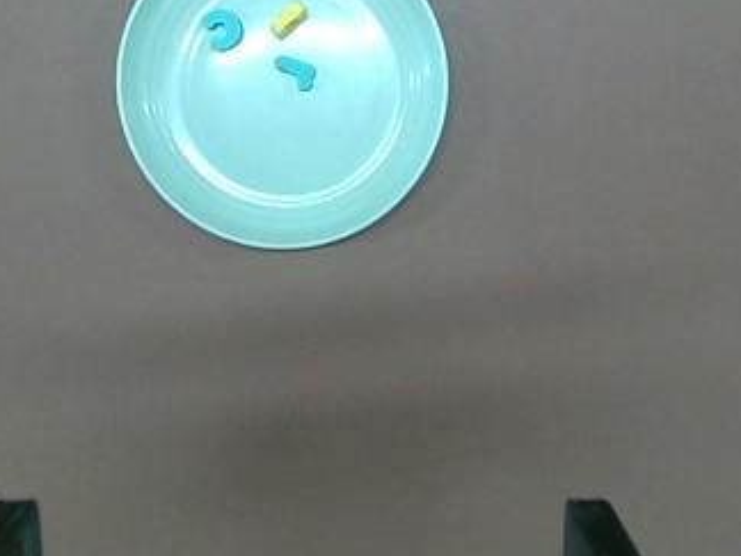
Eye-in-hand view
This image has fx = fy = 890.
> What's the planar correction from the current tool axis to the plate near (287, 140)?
Left by 3.6 centimeters and up by 5.5 centimeters.
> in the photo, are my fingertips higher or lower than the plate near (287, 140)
Lower.
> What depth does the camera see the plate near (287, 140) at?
54.9 centimeters.
